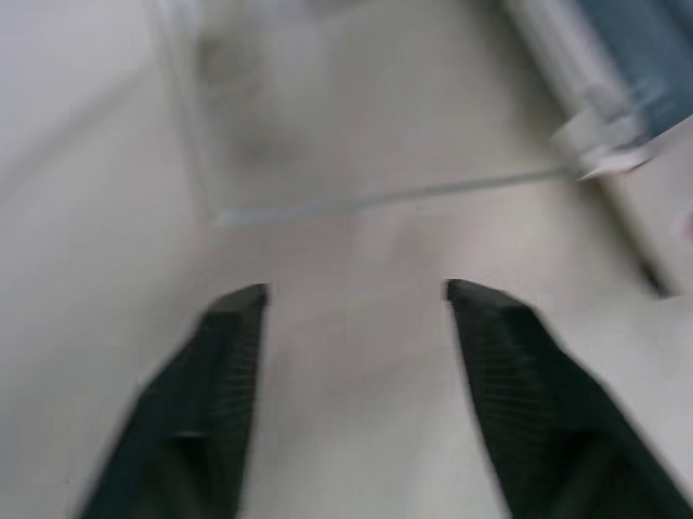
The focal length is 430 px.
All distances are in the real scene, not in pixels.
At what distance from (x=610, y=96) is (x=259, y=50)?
0.124m

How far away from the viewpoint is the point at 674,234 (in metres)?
0.138

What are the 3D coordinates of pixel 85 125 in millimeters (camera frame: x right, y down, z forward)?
(-81, -42, 133)

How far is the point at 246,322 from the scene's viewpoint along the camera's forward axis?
0.079m

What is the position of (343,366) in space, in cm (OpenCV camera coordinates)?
(0.1, 2.6, 10.3)

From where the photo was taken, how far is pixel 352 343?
0.107 m

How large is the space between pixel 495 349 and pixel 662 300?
0.397 feet

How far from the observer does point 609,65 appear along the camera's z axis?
14.2 centimetres

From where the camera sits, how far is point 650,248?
0.474ft

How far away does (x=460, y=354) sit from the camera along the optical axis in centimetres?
9.1

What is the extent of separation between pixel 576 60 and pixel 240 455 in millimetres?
161

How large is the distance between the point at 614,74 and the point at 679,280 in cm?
7.2

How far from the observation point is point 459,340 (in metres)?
0.091

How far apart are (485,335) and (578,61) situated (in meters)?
0.121

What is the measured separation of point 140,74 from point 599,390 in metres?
0.158

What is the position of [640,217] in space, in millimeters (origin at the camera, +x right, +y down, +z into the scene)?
(103, -14, 145)

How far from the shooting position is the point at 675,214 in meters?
0.138

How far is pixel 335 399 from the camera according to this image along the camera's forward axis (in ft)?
0.320
